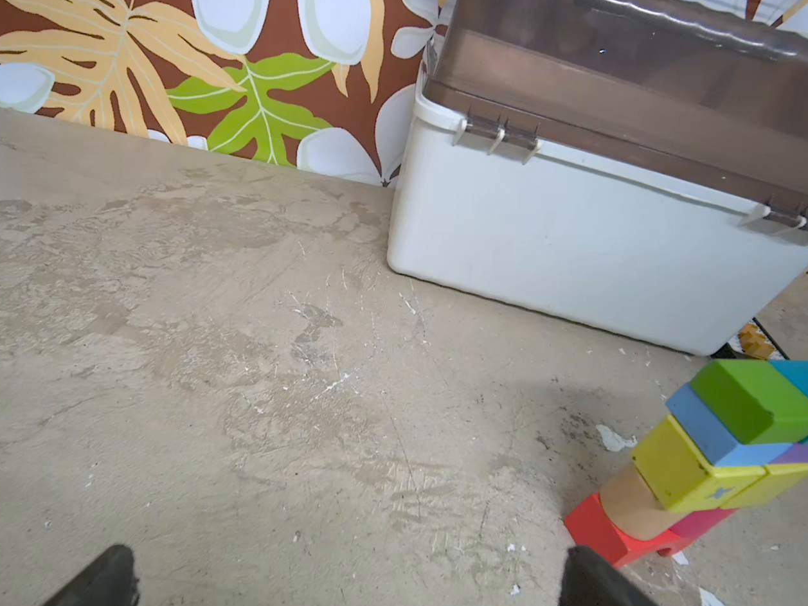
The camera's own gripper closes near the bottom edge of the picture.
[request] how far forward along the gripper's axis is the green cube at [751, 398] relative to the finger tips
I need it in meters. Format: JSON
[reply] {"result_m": 0.071}
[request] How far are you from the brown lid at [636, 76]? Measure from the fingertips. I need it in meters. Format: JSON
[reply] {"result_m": 0.327}
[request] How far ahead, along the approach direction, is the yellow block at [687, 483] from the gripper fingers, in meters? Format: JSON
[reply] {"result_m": 0.073}
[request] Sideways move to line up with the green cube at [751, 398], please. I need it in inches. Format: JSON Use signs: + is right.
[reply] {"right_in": 6.0}
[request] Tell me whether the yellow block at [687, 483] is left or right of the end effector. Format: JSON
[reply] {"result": "right"}
